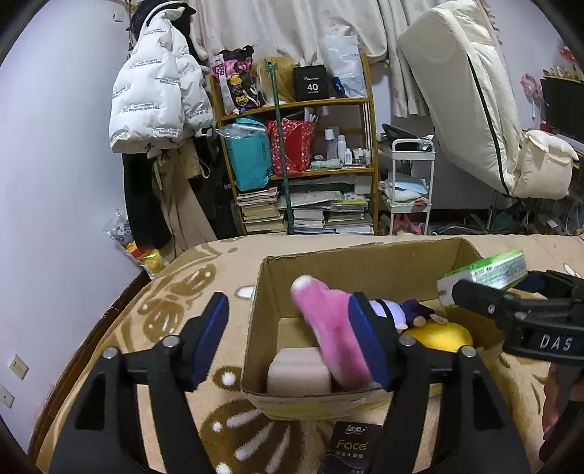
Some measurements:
Give me the depth of pixel <380, 272>. Tell me briefly.
Answer:
Along the camera's viewing axis, pixel <380, 272> is 242 mm out.
What is the distance between the camera and pixel <384, 279>? Tell me briefly.
Answer:
The camera sees pixel <384, 279> at a depth of 246 mm.
Pixel <263, 217> or pixel <426, 228>: which one is farther away from the camera? Use a full sentence.
Answer:
Of the pair pixel <263, 217> and pixel <426, 228>, the one farther out is pixel <263, 217>.
i need the depth for pixel <318, 143>
Tell me briefly.
Answer:
The camera depth at pixel <318, 143> is 1066 mm.
Find the distance between pixel <115, 182> and the camera. Tell me briefly.
Answer:
The distance between the lens and pixel <115, 182> is 882 mm.
Are the camera and pixel <376, 219> less than 590 mm apart?
Answer:
no
